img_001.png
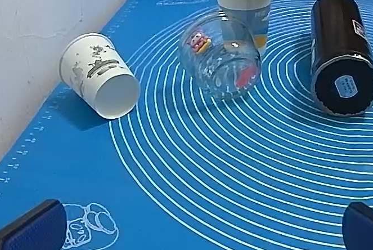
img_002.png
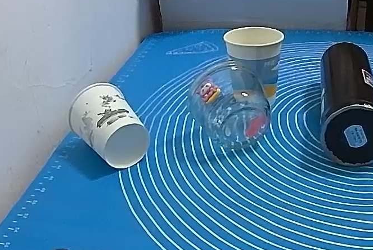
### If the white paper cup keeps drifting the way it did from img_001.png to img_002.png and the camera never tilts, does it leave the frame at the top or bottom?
bottom

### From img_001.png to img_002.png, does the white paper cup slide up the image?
no

